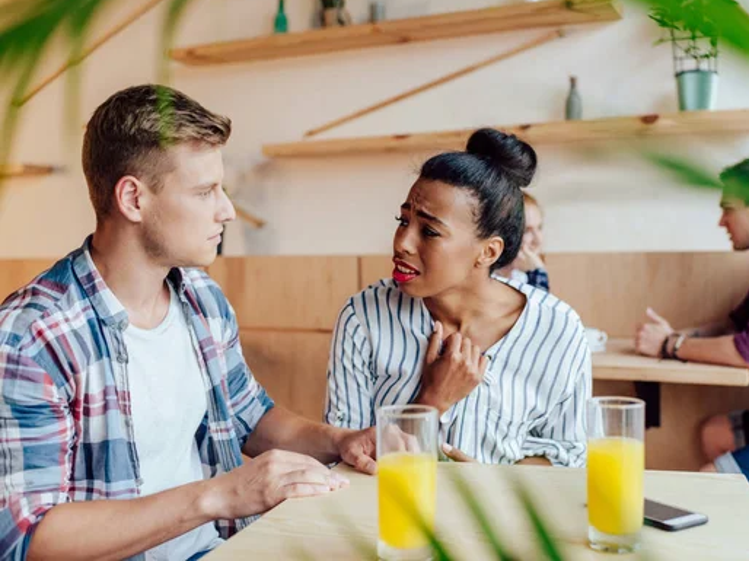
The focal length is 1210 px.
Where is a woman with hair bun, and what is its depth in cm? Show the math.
Pixel: (465, 321)
Endpoints: (445, 155), (485, 461)
Size in pixels = sqrt((485 - 445)^2 + (461 - 155)^2) = 309 px
True size ≈ 44.7 cm
Depth = focal length * true size / size in pixels = 1210 * 44.7 / 309 = 175.0 cm
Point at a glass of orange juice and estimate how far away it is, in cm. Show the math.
Pixel: (615, 472)
Endpoints: (615, 397), (615, 551)
Size in pixels = 551 - 397 = 154 px
True size ≈ 15.4 cm
Depth = focal length * true size / size in pixels = 1210 * 15.4 / 154 = 121.0 cm
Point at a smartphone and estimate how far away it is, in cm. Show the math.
Pixel: (671, 516)
Endpoints: (644, 512), (706, 522)
Size in pixels = sqrt((706 - 644)^2 + (522 - 512)^2) = 63 px
True size ≈ 6.5 cm
Depth = focal length * true size / size in pixels = 1210 * 6.5 / 63 = 124.8 cm
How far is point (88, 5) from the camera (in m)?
0.720
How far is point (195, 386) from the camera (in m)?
1.600
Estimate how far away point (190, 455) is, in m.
1.594
